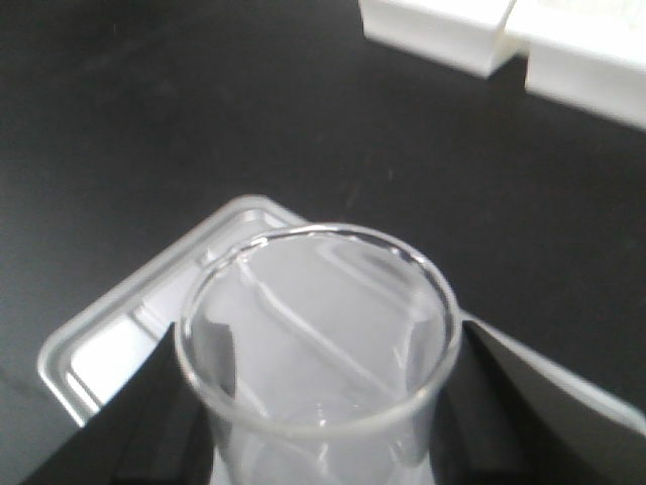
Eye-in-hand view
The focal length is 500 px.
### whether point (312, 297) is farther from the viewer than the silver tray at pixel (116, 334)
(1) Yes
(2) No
(2) No

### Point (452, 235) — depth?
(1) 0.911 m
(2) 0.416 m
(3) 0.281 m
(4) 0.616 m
(3) 0.281 m

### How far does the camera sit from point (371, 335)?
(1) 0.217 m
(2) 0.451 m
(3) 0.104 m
(1) 0.217 m

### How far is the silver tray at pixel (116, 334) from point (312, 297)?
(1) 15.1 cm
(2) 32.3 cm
(1) 15.1 cm

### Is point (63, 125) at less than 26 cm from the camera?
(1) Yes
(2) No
(2) No

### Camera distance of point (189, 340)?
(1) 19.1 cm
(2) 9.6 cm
(2) 9.6 cm

